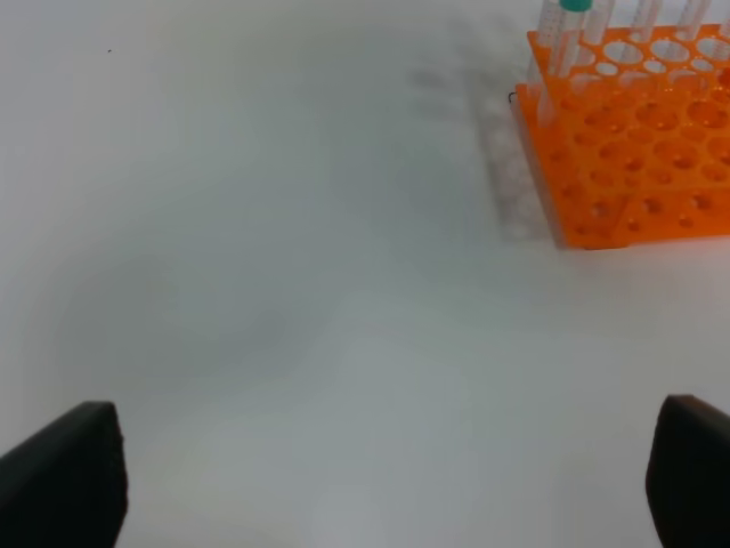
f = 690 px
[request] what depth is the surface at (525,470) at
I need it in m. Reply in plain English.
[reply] Roughly 0.379 meters from the viewpoint.
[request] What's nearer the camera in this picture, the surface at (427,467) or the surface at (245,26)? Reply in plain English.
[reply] The surface at (427,467), by the look of it.
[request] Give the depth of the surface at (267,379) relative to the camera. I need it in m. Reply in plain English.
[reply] Roughly 0.405 meters.
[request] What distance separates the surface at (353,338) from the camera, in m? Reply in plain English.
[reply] The surface at (353,338) sits about 0.424 meters away.
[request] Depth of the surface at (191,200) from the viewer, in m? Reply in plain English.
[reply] Its depth is about 0.484 meters.
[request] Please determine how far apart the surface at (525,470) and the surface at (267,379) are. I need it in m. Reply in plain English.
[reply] Roughly 0.154 meters in a straight line.
